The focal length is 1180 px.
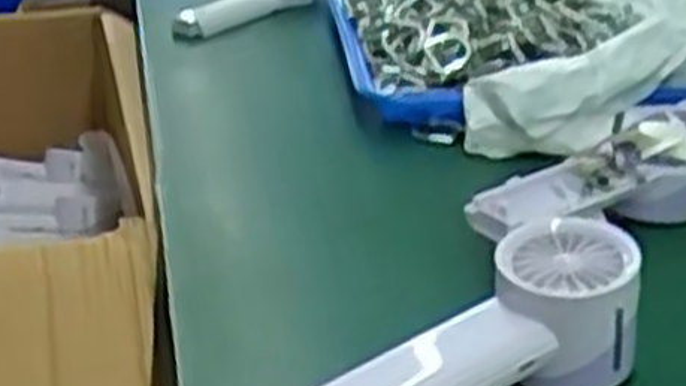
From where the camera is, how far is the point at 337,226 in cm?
80.1

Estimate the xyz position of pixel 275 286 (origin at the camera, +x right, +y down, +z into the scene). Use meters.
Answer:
(-0.044, 0.061, 0.768)

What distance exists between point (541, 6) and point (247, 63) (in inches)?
9.50

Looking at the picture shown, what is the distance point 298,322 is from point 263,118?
0.198 metres

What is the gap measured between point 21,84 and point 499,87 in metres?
0.492

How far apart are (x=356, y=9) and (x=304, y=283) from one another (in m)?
0.320

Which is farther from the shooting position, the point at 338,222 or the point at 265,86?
the point at 265,86

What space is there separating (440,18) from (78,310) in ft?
1.240

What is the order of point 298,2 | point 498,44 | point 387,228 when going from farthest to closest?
point 298,2, point 498,44, point 387,228

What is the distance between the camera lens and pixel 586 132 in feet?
2.647

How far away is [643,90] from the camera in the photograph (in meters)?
0.829

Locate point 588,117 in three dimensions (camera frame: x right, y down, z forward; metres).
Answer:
(0.162, -0.050, 0.806)

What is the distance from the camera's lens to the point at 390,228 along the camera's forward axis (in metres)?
0.794

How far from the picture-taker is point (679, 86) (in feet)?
2.748

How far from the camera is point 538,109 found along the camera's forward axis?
79.1 cm

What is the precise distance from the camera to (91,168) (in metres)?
1.137

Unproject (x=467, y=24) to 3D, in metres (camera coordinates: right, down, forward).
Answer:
(0.092, -0.126, 0.905)

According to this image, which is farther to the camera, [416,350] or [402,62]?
[402,62]

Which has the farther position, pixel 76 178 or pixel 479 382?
pixel 76 178

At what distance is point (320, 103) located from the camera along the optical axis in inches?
34.91

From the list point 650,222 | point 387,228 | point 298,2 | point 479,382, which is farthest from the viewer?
point 298,2

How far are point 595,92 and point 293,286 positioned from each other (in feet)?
0.788

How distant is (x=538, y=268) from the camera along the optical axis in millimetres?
559
